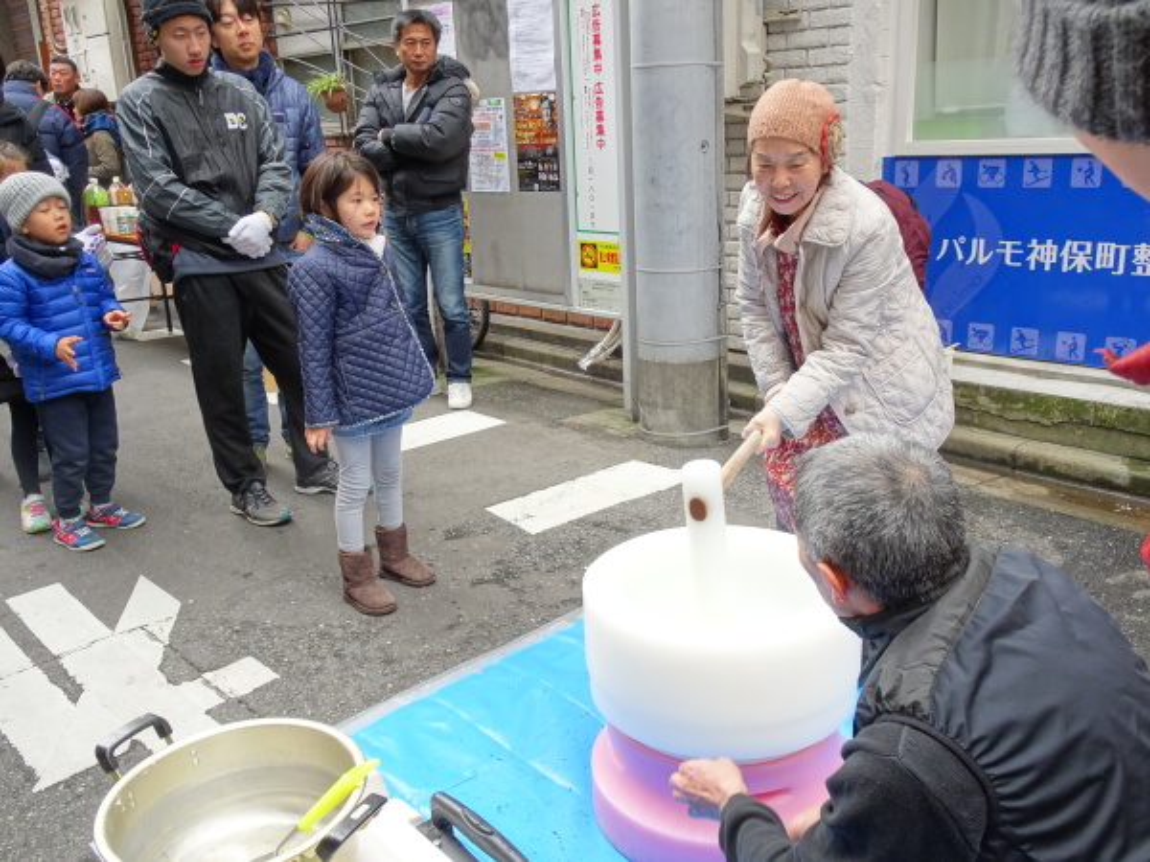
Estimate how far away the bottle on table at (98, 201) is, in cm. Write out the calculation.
Edge pixels: (95, 179), (100, 223)
True size ≈ 36.1 cm
Size in pixels = sqrt((100 - 95)^2 + (223 - 179)^2) = 44 px
Focal length ≈ 1040 px
Distance from the camera = focal length * true size / size in pixels = 1040 * 36.1 / 44 = 853.3 cm
